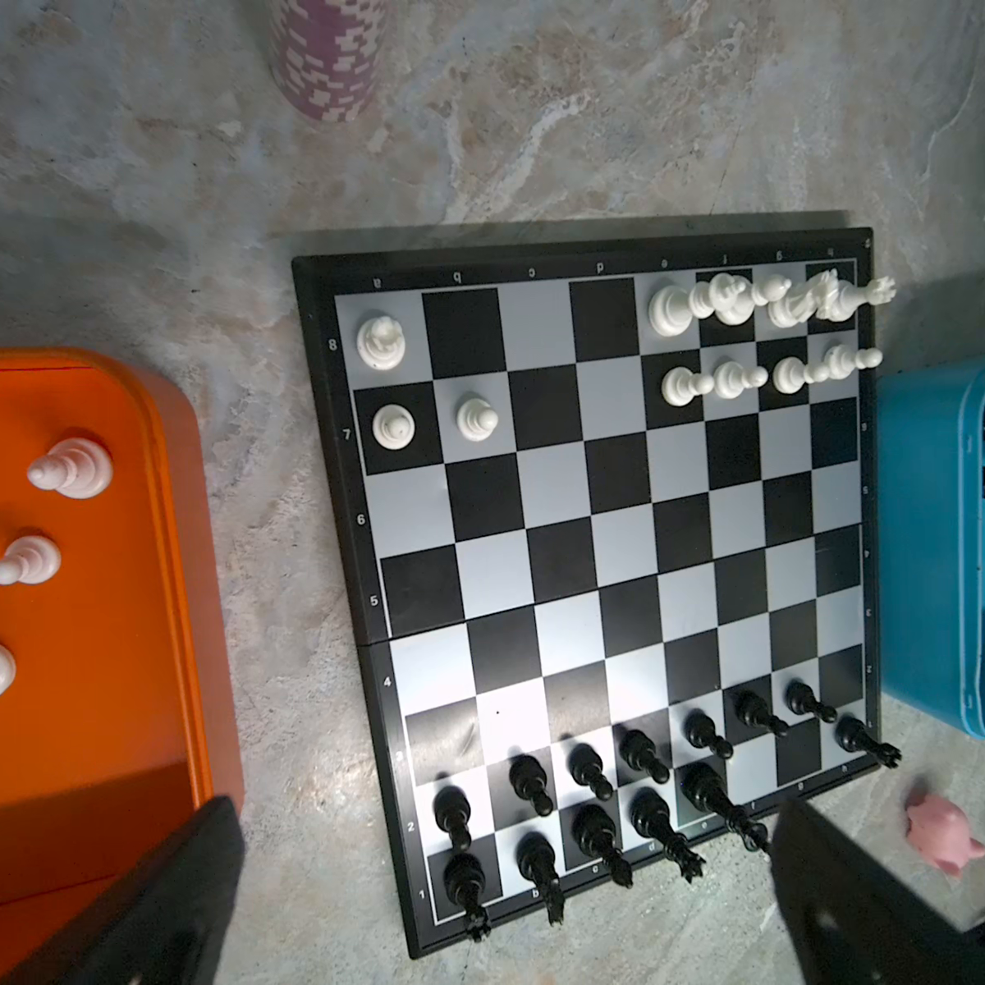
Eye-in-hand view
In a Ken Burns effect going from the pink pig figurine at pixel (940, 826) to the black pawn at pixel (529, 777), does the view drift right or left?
Left.
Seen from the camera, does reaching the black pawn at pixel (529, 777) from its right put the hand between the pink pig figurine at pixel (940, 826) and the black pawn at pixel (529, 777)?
Yes.
